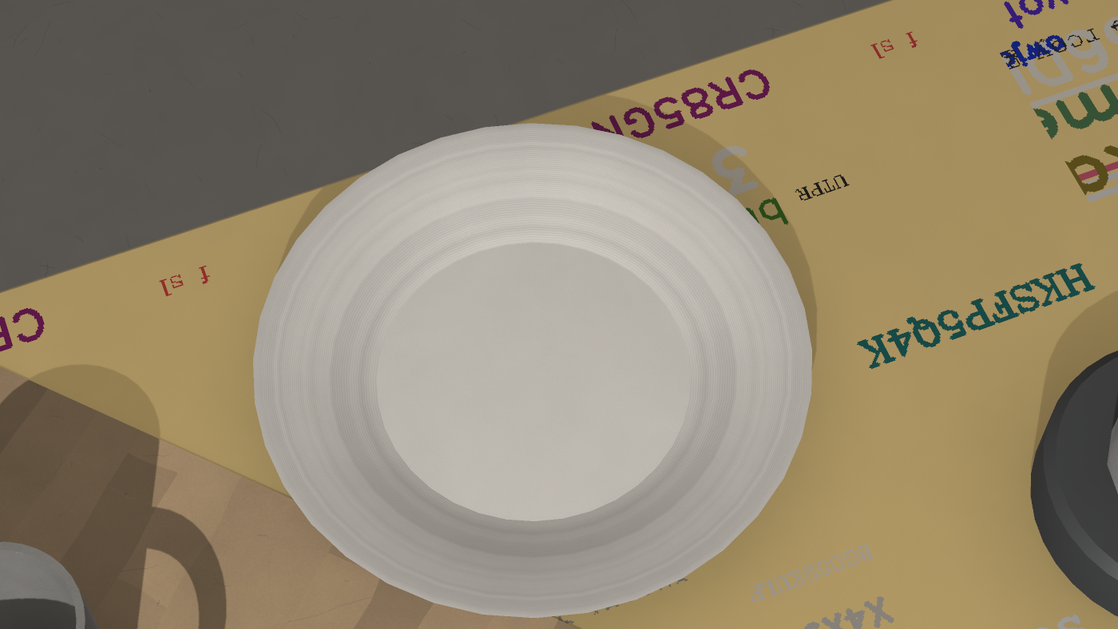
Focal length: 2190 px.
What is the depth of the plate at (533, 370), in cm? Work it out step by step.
Physical size ≈ 21.8 cm
Endpoints: (253, 370), (811, 370)
Size in pixels = 811 − 253 = 558 px
Depth = focal length × physical size / size in pixels = 2190 × 21.8 / 558 = 85.6 cm
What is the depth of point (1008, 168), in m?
0.928
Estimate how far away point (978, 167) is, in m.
0.929
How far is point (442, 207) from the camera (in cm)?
90.7
